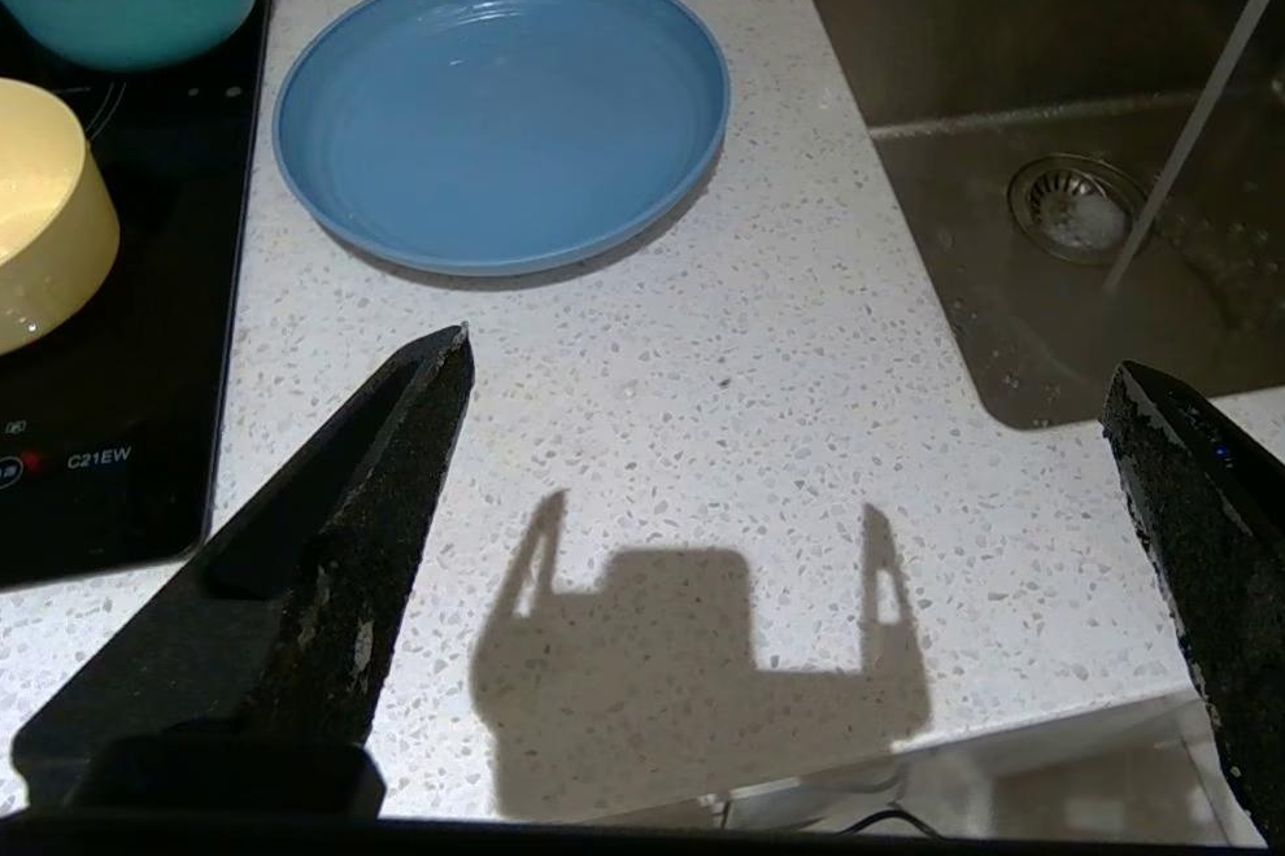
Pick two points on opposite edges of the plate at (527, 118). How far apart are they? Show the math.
True size ≈ 19.6 cm
Opposite edges: (277, 118), (727, 118)
Size in the image = 727 − 277 = 450 px
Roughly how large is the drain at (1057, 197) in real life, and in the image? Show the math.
True size ≈ 10.2 cm
Opposite edges: (1015, 176), (1127, 233)
Size in the image = √((1127 − 1015)² + (233 − 176)²) = 126 px
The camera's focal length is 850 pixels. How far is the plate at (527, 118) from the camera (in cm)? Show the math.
Distance = focal length × true size / size in the image = 850 × 19.6 / 450 = 37.0 cm
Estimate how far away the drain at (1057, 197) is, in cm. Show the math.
Distance = focal length × true size / size in the image = 850 × 10.2 / 126 = 68.8 cm
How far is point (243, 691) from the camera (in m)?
0.066
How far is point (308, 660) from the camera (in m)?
0.075
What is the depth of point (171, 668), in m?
0.067
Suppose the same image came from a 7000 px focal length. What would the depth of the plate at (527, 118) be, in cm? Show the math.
Distance = focal length × true size / size in the image = 7000 × 19.6 / 450 = 304.9 cm
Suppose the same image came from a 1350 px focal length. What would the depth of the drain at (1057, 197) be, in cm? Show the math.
Distance = focal length × true size / size in the image = 1350 × 10.2 / 126 = 109.3 cm
